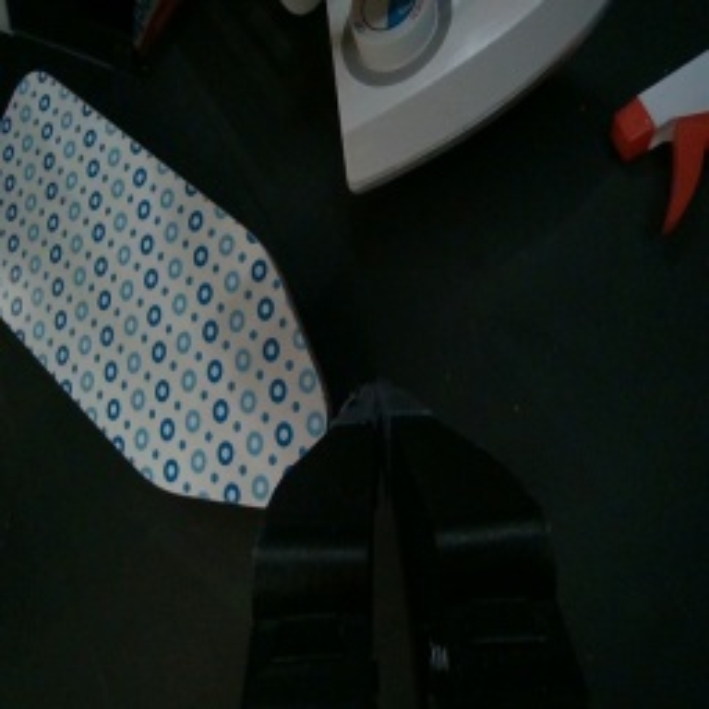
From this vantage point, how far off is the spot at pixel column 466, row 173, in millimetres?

209 mm

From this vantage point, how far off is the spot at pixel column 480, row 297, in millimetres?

199 mm

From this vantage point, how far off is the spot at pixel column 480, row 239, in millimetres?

203 mm

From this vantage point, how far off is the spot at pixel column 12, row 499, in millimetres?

250 mm

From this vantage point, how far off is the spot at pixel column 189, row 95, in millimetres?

259 mm

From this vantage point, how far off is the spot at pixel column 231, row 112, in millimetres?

249 mm

